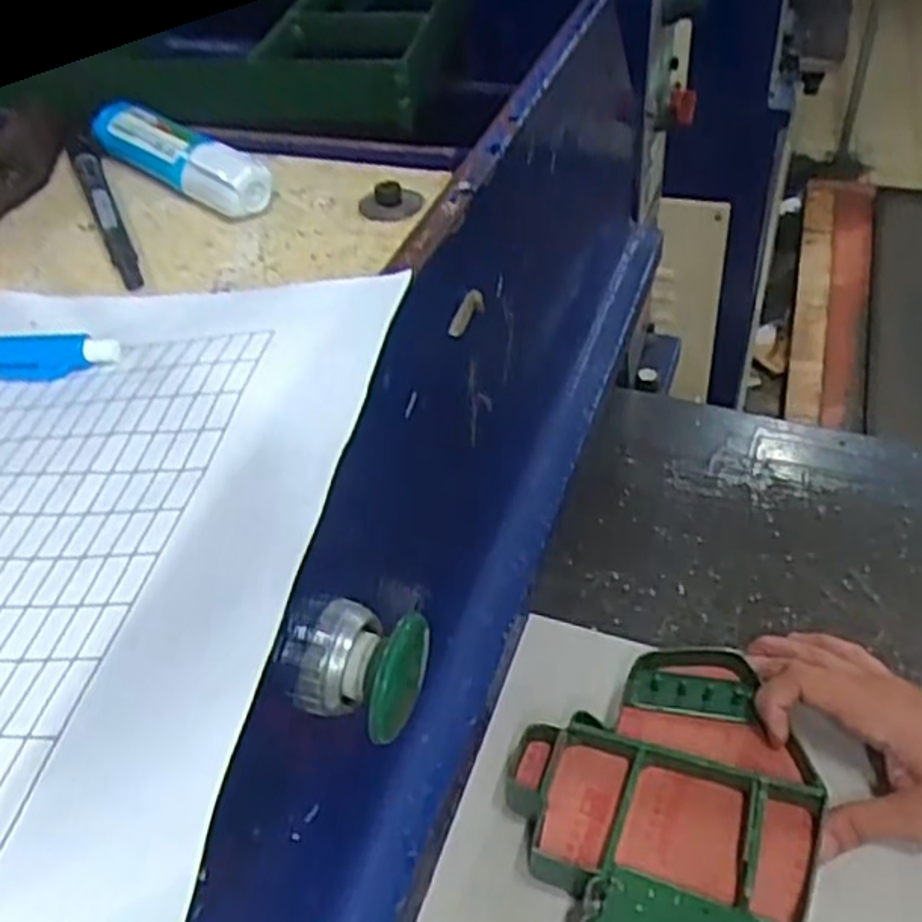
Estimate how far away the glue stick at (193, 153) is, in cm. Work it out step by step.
Endpoints: (96, 115), (271, 202)
Real size ~ 7.5 cm
Apparent size = sqrt((271 - 96)**2 + (202 - 115)**2) = 195 px
Focal length ~ 920 px
Depth = focal length * real size / apparent size = 920 * 7.5 / 195 = 35.4 cm
